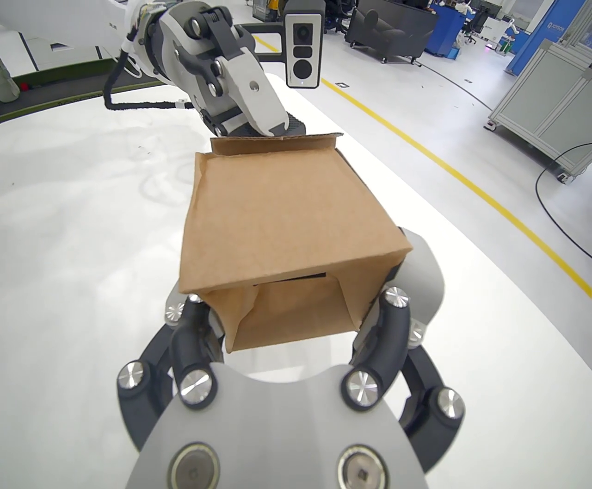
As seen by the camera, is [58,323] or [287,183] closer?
[287,183]

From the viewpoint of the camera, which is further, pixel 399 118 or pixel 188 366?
pixel 399 118

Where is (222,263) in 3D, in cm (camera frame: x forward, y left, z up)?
(8.8, 2.5, -1.0)

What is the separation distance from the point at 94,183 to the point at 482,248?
63.38 inches

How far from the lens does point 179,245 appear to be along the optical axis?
25.4 centimetres

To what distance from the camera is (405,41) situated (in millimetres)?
2911

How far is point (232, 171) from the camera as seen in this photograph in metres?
0.124

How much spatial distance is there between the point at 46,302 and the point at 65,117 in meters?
0.365

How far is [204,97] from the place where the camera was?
16.1 cm

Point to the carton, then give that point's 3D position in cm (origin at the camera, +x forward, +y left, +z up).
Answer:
(282, 218), at (10.2, 0.2, 0.8)

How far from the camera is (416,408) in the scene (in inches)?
2.84

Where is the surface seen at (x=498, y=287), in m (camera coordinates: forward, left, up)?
(0.263, -0.274, -0.063)

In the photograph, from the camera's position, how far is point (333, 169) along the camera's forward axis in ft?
0.407

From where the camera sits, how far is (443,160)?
1.642 meters

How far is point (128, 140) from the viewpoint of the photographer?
0.348 meters

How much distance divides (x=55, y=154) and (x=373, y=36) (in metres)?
4.166

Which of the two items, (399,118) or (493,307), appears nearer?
(493,307)

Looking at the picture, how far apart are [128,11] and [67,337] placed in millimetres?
294
